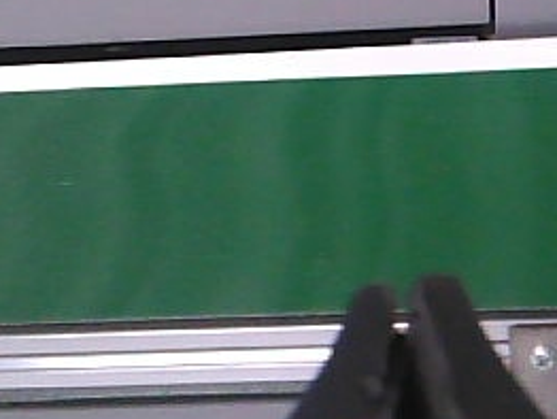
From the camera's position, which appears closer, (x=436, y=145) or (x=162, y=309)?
(x=162, y=309)

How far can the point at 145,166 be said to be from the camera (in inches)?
15.14

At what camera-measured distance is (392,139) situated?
0.378 meters

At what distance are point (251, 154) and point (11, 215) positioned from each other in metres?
0.083

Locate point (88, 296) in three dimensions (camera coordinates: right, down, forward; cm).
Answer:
(-5.6, 2.5, 32.6)

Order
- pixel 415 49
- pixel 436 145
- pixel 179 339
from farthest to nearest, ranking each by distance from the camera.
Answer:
pixel 415 49 > pixel 436 145 > pixel 179 339

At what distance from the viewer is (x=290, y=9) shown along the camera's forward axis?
23.96 inches

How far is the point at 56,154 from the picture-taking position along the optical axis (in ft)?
1.313

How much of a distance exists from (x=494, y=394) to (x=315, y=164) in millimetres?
282

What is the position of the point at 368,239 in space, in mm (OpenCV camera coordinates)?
(28, 9, 329)

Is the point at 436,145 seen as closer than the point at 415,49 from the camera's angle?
Yes

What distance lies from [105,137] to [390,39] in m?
0.259

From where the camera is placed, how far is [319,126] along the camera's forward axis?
15.42 inches

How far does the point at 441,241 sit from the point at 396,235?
0.015 metres

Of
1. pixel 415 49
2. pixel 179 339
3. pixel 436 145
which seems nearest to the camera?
pixel 179 339

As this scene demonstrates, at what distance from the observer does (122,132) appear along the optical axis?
0.408 m

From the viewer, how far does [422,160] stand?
363 mm

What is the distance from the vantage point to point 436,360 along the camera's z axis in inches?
3.73

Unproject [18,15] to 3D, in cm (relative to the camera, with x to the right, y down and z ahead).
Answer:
(-15.2, -11.4, 62.9)

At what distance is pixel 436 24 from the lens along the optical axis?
608mm

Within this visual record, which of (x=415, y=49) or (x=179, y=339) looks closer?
(x=179, y=339)

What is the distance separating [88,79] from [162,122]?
8.94 inches
